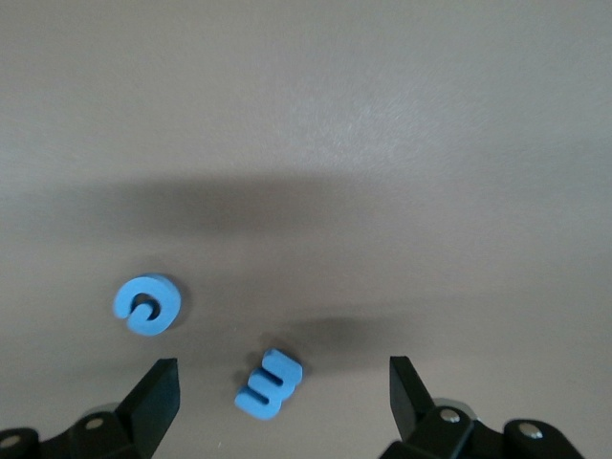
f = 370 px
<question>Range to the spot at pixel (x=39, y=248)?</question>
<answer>19.0 cm</answer>
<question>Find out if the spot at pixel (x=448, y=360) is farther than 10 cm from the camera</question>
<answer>Yes</answer>
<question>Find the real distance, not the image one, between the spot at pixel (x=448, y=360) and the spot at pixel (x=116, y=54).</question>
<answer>23.2 cm</answer>
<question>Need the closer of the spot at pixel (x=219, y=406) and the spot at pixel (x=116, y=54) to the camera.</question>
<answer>The spot at pixel (x=116, y=54)</answer>
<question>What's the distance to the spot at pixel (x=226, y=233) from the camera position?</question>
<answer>19.0 cm</answer>
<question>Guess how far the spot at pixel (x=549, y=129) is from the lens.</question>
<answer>18.3 cm</answer>
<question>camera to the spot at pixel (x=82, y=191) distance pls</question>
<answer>18.5 cm</answer>
